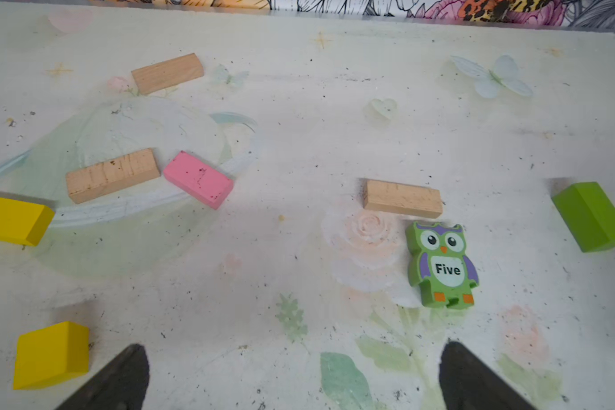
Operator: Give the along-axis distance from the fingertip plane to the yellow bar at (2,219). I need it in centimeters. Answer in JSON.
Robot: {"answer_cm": 15.0}
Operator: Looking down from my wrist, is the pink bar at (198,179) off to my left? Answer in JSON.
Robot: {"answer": true}
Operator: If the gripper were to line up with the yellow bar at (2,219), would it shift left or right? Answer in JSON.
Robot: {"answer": "left"}
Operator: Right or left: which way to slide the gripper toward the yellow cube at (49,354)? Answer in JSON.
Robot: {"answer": "left"}
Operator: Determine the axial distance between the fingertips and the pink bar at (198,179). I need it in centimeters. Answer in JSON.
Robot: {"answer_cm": 19.6}
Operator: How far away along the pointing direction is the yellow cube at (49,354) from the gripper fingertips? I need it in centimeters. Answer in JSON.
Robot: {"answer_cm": 6.9}
